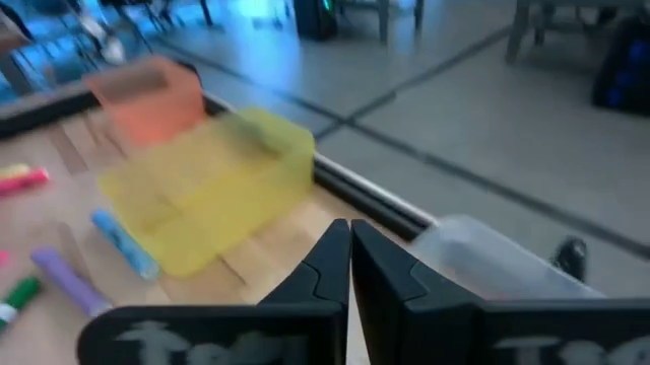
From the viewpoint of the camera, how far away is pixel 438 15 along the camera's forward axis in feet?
12.02

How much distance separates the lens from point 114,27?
3.25 meters

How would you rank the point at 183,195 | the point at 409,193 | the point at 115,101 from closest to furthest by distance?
the point at 183,195 < the point at 115,101 < the point at 409,193

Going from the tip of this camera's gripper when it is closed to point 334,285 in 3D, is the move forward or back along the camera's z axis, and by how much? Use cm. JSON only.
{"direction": "back", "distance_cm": 4.4}

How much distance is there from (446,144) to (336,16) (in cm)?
207.7

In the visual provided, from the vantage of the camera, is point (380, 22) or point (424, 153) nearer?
point (424, 153)

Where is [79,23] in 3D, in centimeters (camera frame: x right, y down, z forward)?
(-228.7, -146.4, 308.0)

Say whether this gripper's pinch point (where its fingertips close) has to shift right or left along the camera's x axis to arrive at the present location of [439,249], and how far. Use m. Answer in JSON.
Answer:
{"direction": "right", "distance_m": 0.068}

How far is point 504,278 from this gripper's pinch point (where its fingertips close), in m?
0.16

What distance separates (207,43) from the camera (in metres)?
3.70

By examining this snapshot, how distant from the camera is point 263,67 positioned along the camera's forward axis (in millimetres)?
2970

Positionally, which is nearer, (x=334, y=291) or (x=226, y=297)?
(x=334, y=291)

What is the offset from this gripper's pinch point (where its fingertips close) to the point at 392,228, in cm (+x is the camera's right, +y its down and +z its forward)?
(5.4, 2.7, 20.0)

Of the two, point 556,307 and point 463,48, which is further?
point 463,48

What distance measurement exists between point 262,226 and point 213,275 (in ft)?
0.21

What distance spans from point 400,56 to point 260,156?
2.74m

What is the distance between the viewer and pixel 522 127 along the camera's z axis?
73.82 inches

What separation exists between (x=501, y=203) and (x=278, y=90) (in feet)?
5.80

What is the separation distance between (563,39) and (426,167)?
7.182ft

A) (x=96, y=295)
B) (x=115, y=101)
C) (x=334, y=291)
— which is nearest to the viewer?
(x=334, y=291)

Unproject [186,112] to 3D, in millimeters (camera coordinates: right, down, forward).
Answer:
(-205, -101, 495)

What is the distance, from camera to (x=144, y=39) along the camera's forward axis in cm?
375.7

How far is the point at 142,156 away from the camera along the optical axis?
338mm

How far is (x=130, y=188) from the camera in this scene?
340 millimetres

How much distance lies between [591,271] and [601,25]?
1949mm

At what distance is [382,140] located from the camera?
6.271 feet

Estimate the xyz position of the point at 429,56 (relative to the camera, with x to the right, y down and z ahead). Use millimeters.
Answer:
(898, -1048, 2803)
